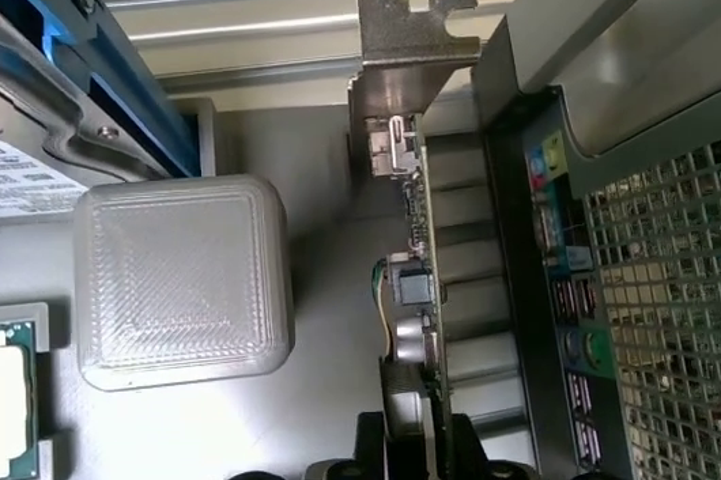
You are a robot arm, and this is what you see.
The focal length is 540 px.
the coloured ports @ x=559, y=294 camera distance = 20.3 cm
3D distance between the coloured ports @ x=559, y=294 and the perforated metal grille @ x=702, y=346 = 7.2 cm
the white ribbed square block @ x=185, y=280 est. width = 3.0 cm
